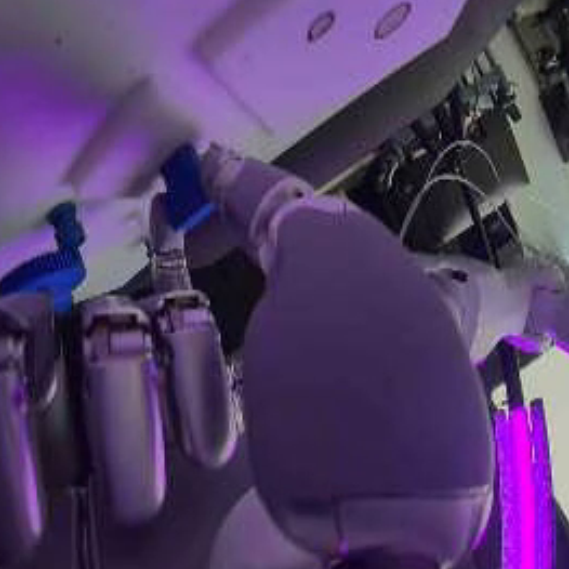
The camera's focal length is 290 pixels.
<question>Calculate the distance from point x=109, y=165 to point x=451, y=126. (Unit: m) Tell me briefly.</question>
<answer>I'd say 0.711 metres.</answer>
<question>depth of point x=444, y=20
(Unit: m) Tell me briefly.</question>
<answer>0.154 metres from the camera.</answer>
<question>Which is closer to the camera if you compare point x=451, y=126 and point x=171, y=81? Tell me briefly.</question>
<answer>Point x=171, y=81 is the nearer one.</answer>
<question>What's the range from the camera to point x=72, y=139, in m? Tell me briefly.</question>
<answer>The depth is 0.075 metres.</answer>
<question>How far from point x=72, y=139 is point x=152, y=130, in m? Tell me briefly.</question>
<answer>About 0.032 metres, straight-line.</answer>
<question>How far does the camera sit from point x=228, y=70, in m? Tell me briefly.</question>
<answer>The camera is 0.091 metres from point x=228, y=70.</answer>
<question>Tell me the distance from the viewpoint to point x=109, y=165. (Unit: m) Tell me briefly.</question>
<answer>It's about 0.094 metres away.</answer>
